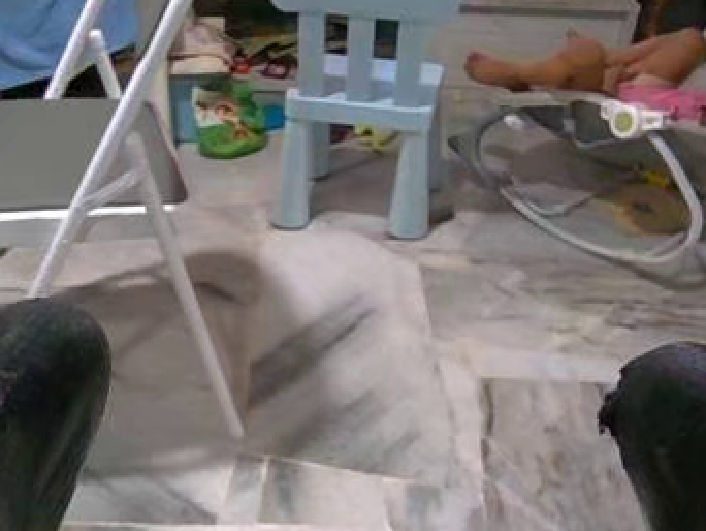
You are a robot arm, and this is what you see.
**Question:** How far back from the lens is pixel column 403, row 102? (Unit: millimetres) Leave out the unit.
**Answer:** 1537

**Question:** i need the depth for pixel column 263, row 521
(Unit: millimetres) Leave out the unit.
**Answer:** 1041

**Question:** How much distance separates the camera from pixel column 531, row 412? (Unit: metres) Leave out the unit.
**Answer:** 1.272

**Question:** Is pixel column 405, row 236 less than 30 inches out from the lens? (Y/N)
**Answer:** N

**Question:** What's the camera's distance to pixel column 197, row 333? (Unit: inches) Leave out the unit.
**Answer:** 41.0

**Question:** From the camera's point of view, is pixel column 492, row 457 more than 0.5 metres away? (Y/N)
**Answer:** Y

